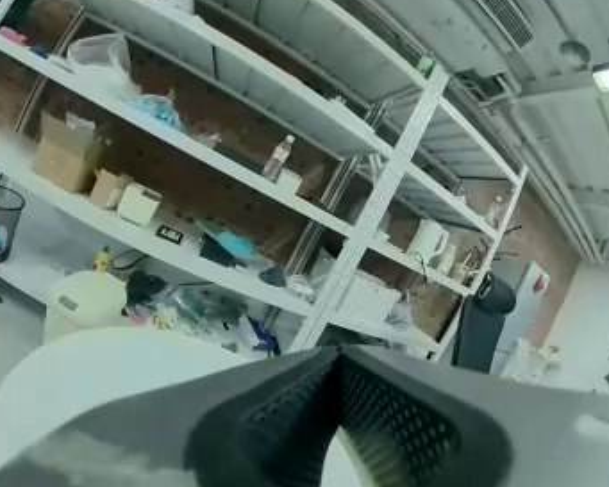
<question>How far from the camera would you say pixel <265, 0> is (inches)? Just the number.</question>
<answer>40.4</answer>
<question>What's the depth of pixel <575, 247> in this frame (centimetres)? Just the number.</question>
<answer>295.0</answer>
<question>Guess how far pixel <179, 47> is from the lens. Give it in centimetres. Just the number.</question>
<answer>106.1</answer>
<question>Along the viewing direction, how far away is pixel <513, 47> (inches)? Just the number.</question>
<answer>44.3</answer>
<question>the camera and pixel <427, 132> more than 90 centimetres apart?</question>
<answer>yes</answer>
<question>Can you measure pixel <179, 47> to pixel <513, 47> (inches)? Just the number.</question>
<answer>77.3</answer>
